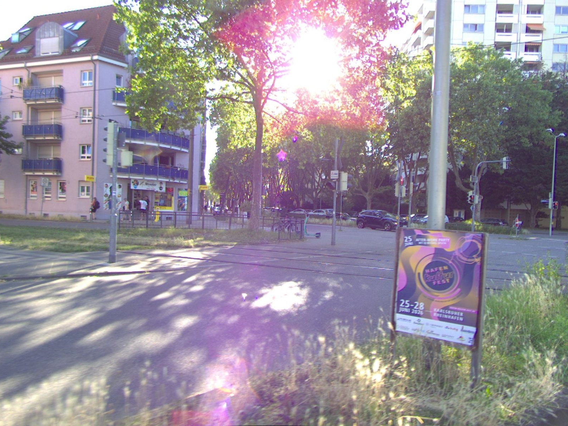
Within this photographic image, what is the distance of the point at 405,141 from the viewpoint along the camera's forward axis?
115ft

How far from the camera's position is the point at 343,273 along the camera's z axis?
8.16 m

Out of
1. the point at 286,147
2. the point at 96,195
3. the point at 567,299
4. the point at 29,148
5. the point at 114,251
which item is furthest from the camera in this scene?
the point at 29,148

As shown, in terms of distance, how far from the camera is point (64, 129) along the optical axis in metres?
27.2

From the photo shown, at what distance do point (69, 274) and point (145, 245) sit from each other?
4.71 meters

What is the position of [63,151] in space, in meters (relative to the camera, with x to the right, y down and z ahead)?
(-17.53, -4.69, 27.23)

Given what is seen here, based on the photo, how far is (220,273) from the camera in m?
7.66

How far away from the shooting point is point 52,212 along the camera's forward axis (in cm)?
2453

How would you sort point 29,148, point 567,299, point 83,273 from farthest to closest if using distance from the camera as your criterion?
point 29,148 → point 83,273 → point 567,299

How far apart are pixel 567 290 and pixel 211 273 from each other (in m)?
6.69

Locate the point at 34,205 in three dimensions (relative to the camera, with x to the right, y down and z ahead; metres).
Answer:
(-20.54, -0.60, 28.06)

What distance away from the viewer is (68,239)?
40.2ft

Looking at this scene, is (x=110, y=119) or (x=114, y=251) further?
(x=114, y=251)

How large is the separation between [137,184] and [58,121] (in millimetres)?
7543

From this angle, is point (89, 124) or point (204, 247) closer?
point (204, 247)

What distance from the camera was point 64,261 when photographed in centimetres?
816

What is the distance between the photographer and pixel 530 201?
47583mm

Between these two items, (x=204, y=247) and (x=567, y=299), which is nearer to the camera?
(x=567, y=299)

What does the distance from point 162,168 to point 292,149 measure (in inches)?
520

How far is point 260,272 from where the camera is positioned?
791 centimetres

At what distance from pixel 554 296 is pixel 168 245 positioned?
10.7 metres

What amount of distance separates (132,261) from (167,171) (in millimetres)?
22699

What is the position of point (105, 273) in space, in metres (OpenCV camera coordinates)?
(-3.78, 1.23, 7.28)
